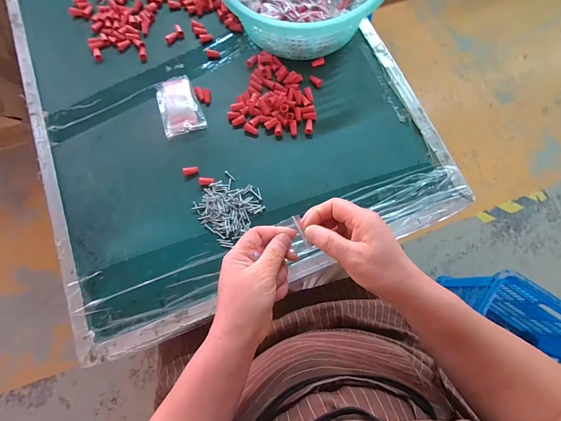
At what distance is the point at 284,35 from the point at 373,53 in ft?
0.550

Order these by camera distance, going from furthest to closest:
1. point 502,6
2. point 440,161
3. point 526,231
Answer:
1. point 502,6
2. point 526,231
3. point 440,161

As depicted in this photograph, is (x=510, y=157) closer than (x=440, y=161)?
No

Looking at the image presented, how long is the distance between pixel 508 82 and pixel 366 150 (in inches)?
54.31

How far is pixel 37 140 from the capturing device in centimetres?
47.1

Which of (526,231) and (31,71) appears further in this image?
(526,231)

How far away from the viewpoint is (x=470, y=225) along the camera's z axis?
1202 millimetres

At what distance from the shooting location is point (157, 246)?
417 mm

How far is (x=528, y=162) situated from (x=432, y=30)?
2.769ft

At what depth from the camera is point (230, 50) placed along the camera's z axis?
20.33 inches

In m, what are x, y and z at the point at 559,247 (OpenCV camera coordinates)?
(1.166, 0.156, 1.199)

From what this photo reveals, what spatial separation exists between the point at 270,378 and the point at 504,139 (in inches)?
56.60

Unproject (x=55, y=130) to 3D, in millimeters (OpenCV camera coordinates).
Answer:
(-372, -133, 476)

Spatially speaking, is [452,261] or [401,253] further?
[452,261]

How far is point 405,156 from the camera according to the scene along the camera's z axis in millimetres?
455

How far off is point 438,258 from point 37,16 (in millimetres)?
1370

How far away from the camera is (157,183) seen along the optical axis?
44.5 centimetres

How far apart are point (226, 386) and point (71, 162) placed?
428 millimetres

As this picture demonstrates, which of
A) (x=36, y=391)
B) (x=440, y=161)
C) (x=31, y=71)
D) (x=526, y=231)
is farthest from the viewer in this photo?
(x=526, y=231)

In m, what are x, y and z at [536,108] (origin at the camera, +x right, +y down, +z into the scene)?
(1.193, -0.476, 1.338)

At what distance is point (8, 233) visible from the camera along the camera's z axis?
1267mm

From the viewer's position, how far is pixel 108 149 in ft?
1.512

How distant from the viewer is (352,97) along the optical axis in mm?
486
